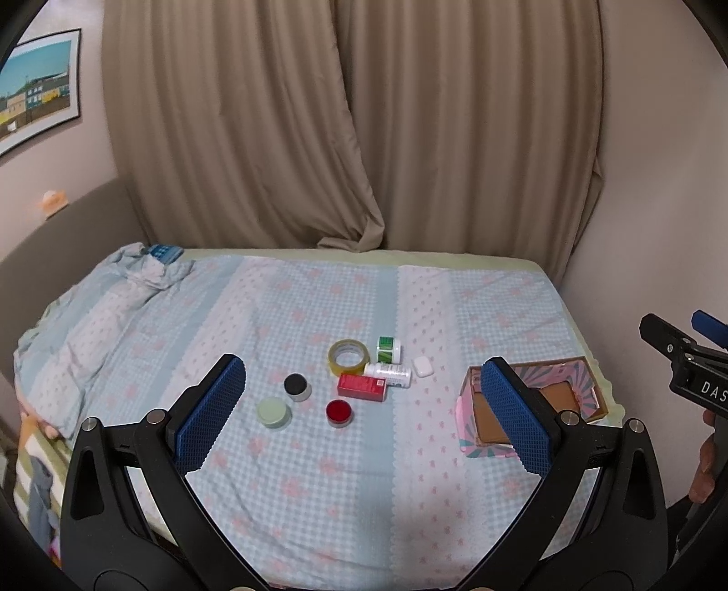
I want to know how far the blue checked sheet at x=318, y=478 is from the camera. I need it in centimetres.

That's 43.7 cm.

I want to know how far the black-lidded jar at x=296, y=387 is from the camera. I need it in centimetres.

That's 58.2 cm.

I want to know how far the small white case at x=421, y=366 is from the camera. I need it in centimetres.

That's 64.8 cm.

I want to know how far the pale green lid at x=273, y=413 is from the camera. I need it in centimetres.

That's 54.1 cm.

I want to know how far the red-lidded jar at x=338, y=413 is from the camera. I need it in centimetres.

That's 53.5 cm.

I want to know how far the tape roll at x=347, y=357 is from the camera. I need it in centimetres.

That's 68.6 cm.

